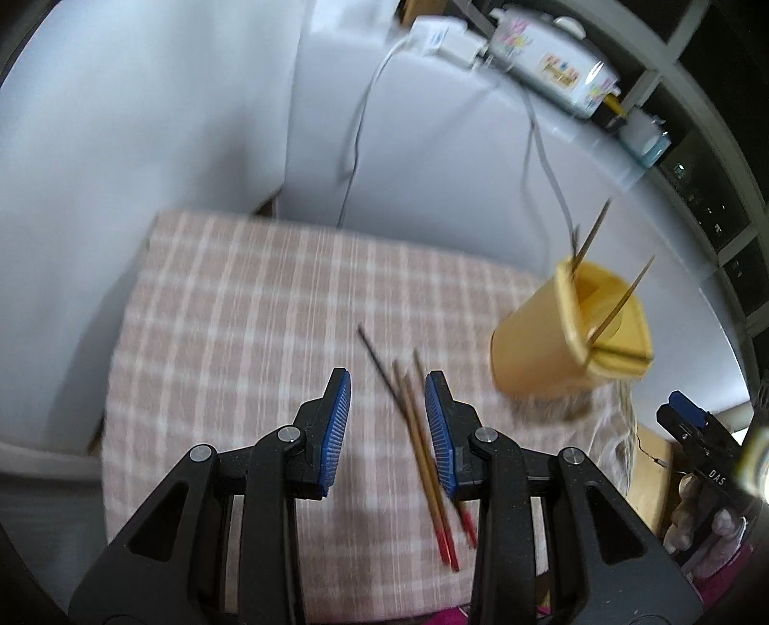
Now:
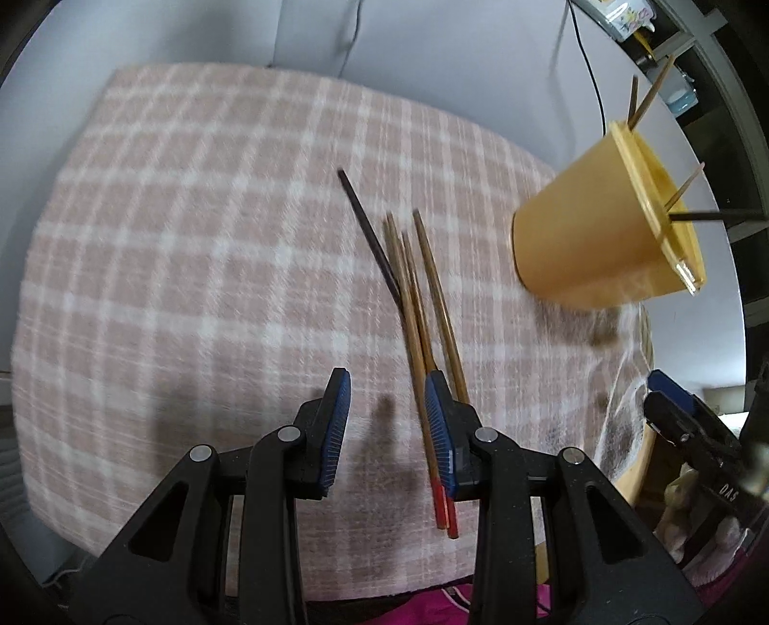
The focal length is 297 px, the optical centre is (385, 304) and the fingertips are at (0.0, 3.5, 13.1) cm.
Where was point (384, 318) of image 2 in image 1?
[397, 432]
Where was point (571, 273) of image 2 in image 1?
[532, 383]
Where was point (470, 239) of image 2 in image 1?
[457, 365]
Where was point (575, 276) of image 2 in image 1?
[535, 384]
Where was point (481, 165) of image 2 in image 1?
[465, 296]
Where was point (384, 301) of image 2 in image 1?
[396, 420]
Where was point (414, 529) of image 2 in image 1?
[424, 566]
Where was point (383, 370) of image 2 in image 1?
[398, 465]
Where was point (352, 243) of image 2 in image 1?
[372, 384]
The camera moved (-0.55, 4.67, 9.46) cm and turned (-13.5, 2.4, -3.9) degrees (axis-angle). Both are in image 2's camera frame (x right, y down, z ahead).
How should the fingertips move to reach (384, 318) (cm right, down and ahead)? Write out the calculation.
Match in image 1: (397, 432)
Lens distortion: too large to triangulate
Depth ≈ 18.4 cm
Right of the camera = (x − centre x) × depth / focal length = (384 − 385) × 18.4 / 297 = -0.1 cm
Down from the camera = (y − centre y) × depth / focal length = (318 − 304) × 18.4 / 297 = 0.9 cm
From the fingertips = (right, down, depth) − fingertips = (-0.1, 0.9, 18.4) − (0.0, 3.5, 13.1) = (-0.1, -2.6, 5.3) cm
Between the fingers? no
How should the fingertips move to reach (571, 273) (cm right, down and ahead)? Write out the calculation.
Match in image 1: (532, 383)
Lens distortion: too large to triangulate
Depth ≈ 18.6 cm
Right of the camera ≈ 13.6 cm
Down from the camera ≈ -2.3 cm
From the fingertips = (right, down, depth) − fingertips = (13.6, -2.3, 18.6) − (0.0, 3.5, 13.1) = (13.6, -5.8, 5.5) cm
Between the fingers? no
